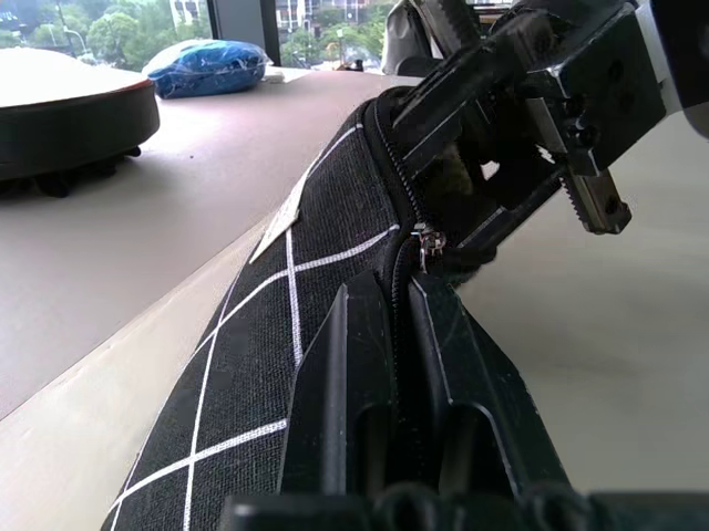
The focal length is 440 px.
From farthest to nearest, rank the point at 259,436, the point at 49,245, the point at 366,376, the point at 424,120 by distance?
1. the point at 49,245
2. the point at 424,120
3. the point at 259,436
4. the point at 366,376

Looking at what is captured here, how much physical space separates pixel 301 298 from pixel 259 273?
0.023 m

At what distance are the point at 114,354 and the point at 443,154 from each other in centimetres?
16.6

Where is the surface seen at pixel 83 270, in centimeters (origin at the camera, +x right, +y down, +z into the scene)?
(-15.6, 0.2, 24.8)

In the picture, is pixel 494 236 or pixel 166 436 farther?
pixel 494 236

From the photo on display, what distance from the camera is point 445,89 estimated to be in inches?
4.76

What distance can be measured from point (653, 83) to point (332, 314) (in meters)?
0.116

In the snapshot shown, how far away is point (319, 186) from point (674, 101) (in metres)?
0.109

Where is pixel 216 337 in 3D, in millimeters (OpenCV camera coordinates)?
(-41, 21, 128)

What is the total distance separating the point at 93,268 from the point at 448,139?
22.2 centimetres

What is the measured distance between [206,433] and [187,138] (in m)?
0.400

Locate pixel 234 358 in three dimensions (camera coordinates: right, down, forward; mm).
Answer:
(-32, 24, 115)

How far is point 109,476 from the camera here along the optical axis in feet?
0.483

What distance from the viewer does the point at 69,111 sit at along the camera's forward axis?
0.303 meters

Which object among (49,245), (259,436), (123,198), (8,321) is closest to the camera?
(259,436)

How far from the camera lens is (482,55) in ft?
0.398

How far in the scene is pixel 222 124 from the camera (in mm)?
481

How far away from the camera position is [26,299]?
22.7cm

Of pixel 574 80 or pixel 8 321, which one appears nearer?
pixel 574 80

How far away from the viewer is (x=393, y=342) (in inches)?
3.26

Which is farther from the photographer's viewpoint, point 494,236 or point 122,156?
point 122,156

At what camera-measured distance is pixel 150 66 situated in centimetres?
59.3

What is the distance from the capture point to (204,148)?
1.365 feet
